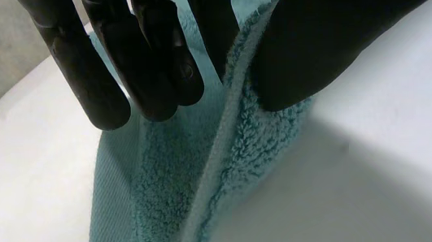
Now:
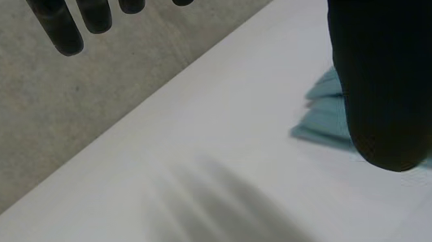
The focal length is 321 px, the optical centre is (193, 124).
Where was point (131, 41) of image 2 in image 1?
out of view
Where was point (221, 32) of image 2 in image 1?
out of view
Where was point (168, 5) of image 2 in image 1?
out of view
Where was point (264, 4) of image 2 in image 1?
out of view
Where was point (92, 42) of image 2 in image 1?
out of view
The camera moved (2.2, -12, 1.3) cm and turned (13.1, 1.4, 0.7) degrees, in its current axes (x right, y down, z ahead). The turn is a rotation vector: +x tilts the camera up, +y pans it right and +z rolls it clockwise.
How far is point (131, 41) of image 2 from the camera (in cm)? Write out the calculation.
Same point in image 1: out of view, so can't triangulate
Estimated depth ≈ 63.4 cm
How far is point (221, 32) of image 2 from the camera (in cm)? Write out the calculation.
Same point in image 1: out of view, so can't triangulate
Estimated depth ≈ 70.5 cm
